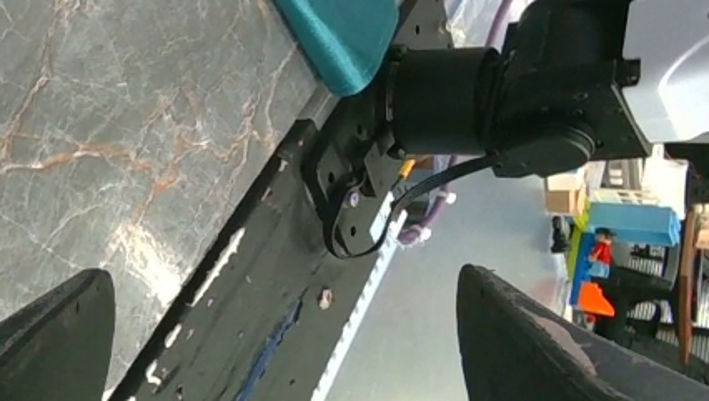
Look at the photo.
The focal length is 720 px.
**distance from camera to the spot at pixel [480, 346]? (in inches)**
5.2

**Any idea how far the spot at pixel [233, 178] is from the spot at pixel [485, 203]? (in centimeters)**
36.1

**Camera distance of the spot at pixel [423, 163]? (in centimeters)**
48.0

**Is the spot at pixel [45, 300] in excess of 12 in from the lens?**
no

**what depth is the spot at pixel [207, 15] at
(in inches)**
11.6

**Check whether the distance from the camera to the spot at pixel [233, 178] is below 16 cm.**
no

